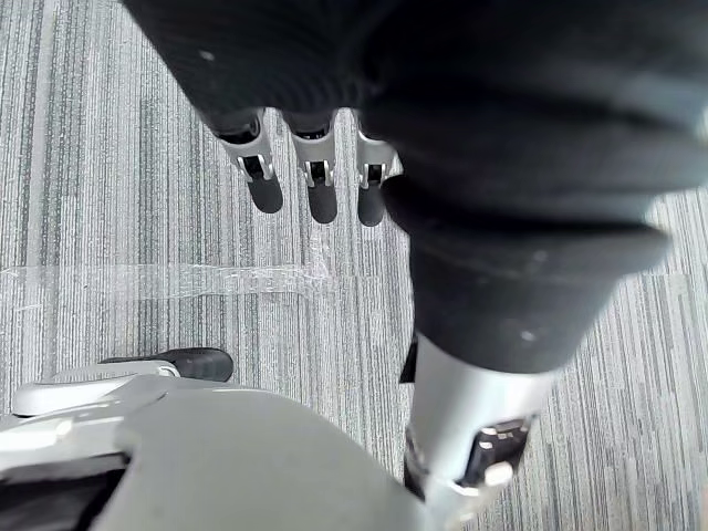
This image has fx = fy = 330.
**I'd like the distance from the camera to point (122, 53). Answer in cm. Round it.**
54 cm

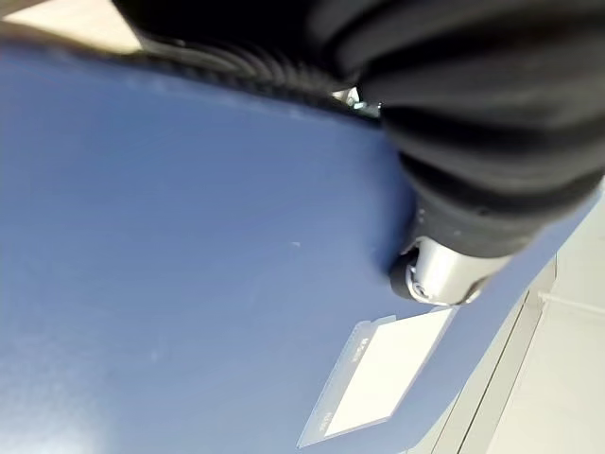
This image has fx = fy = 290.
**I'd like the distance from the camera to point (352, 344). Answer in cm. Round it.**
11 cm

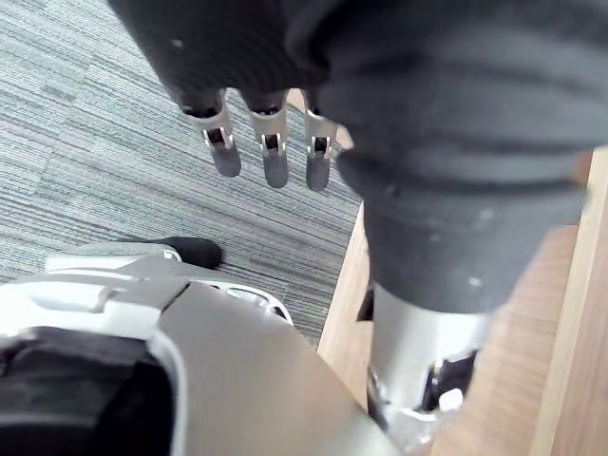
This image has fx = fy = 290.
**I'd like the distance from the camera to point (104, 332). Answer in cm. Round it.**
10 cm

